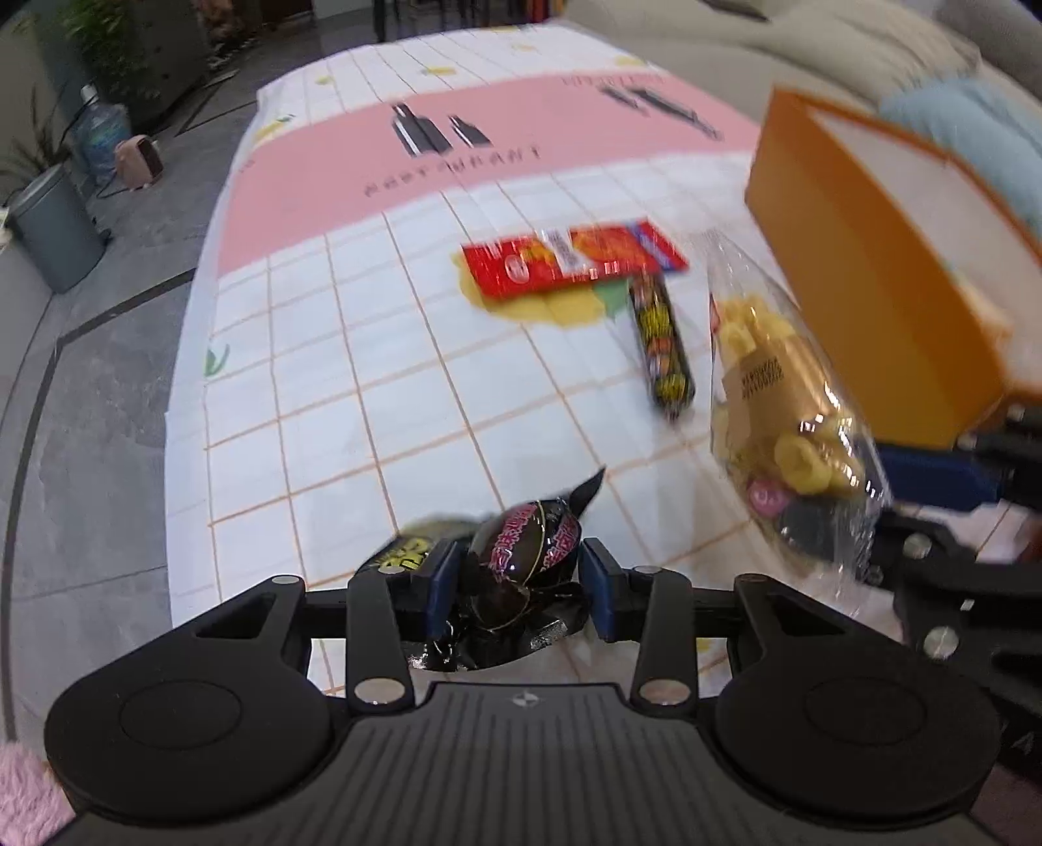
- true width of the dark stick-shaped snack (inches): 0.9
